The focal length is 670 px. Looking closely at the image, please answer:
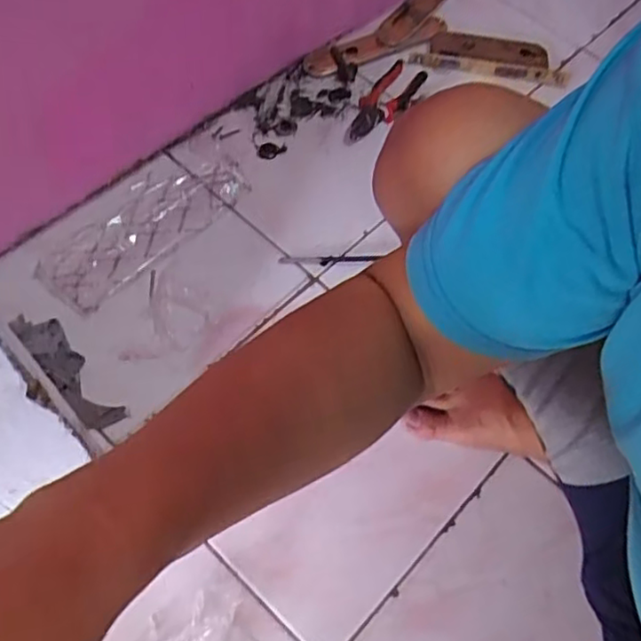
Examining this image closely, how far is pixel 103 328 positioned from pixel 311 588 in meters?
0.36

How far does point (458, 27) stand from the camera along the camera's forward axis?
1046mm

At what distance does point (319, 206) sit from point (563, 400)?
487mm

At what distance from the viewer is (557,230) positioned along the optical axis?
314 millimetres

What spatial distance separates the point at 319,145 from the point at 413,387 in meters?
0.60

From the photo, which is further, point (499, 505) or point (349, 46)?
point (349, 46)

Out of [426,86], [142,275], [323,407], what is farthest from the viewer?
[426,86]

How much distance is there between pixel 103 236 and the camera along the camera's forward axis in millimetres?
796

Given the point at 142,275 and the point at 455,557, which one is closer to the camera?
the point at 455,557

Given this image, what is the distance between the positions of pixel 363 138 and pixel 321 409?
0.67 m

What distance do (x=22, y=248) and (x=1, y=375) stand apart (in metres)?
0.44

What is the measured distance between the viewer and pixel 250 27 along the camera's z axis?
0.88 meters

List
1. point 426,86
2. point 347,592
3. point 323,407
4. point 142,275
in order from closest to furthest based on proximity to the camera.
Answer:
point 323,407
point 347,592
point 142,275
point 426,86

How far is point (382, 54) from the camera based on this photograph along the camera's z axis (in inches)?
39.41

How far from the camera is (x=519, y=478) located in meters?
0.71

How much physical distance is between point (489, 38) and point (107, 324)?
713mm

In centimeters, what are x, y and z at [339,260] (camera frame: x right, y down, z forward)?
(2.4, -7.4, 82.3)

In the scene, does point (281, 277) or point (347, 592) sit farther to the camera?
point (281, 277)

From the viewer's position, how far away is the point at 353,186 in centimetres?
88.0

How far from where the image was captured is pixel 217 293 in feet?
2.60

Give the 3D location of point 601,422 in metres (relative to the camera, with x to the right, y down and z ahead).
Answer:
(0.186, 0.067, 0.442)

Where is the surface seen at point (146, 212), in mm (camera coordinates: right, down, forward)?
(-215, -133, 820)

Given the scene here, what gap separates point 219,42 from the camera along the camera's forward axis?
2.782 feet
